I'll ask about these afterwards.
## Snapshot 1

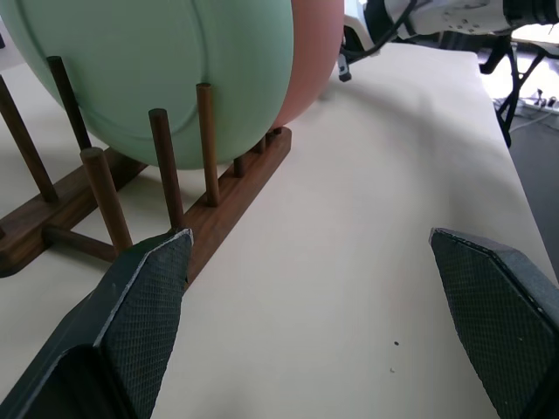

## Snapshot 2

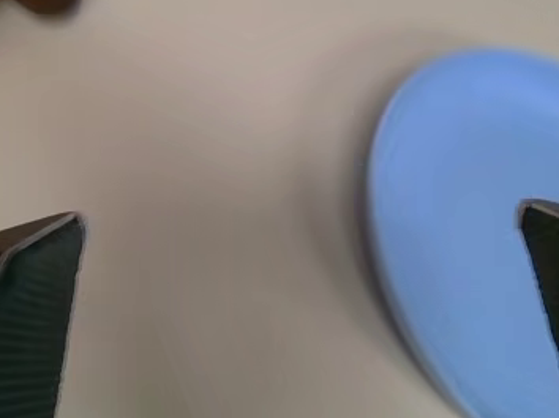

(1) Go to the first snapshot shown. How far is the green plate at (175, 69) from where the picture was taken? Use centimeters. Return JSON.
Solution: {"answer_cm": 18.5}
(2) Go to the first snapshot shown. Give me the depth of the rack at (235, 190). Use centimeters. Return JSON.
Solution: {"answer_cm": 25.3}
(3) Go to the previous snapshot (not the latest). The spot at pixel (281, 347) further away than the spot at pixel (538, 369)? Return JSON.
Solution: {"answer": true}
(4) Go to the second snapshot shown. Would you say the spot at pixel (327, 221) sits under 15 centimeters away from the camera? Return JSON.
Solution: {"answer": false}
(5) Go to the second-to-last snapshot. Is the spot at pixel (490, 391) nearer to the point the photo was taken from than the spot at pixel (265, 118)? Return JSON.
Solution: {"answer": true}
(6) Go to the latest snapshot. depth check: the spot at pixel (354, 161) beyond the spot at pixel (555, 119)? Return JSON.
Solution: {"answer": false}
